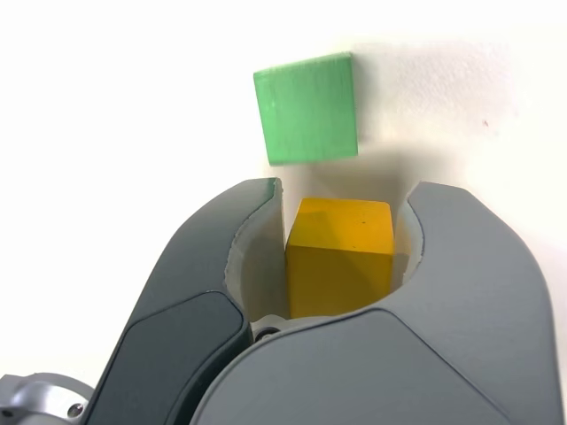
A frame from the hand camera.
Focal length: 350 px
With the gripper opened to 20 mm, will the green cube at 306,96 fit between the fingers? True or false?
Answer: false
